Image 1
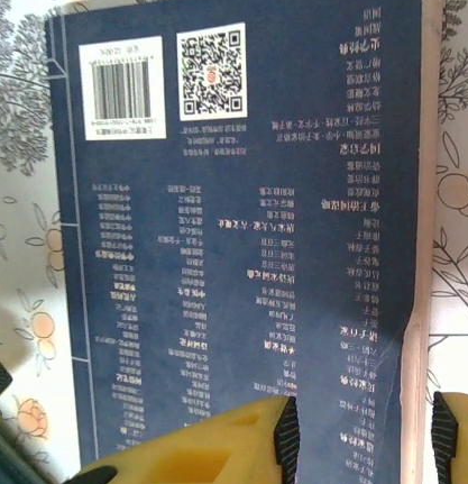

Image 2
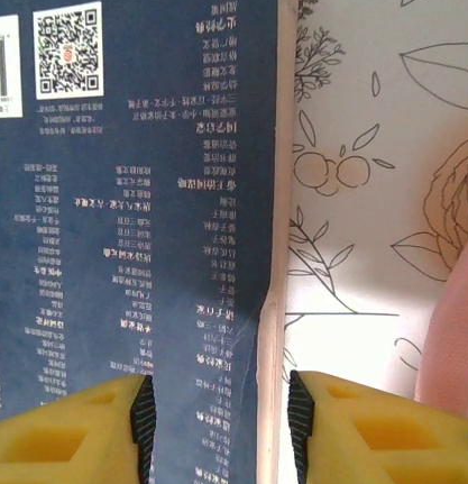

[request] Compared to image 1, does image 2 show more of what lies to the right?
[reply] Yes
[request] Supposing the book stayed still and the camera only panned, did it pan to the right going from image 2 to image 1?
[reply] No
